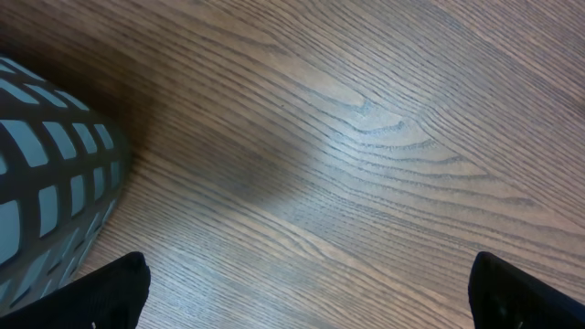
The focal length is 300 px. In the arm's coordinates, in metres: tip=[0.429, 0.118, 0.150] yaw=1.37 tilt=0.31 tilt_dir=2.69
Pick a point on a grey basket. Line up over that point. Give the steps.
Grey basket: pixel (64, 146)
Going straight down, the gripper lands at: (277, 177)
Gap right in the image: about -0.102 m
Gap up in the image: about 0.034 m
Image right, in the arm's axes = (cos(yaw), sin(yaw)) = (cos(1.37), sin(1.37)) = (0.199, 0.980)
Image up, in the arm's axes = (-sin(yaw), cos(yaw)) = (-0.980, 0.199)
Move = gap right * image right + gap up * image up = -0.102 * (0.199, 0.980) + 0.034 * (-0.980, 0.199) = (-0.054, -0.093) m
Goal = tip + move = (0.429, 0.118) + (-0.054, -0.093) = (0.375, 0.025) m
Distance to move = sqrt((-0.054)^2 + (-0.093)^2) = 0.108 m
Lined up before the move (within 0.02 m)? 0.108 >= 0.02, so no
